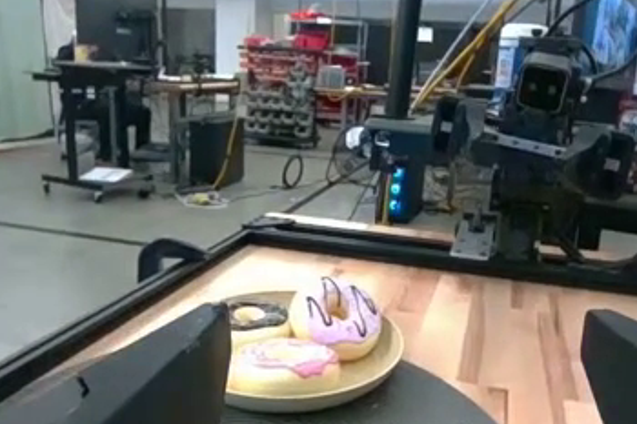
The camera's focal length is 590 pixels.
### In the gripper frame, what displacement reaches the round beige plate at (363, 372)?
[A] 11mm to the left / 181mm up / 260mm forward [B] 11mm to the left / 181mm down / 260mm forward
B

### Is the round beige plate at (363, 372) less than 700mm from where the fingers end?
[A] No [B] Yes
B

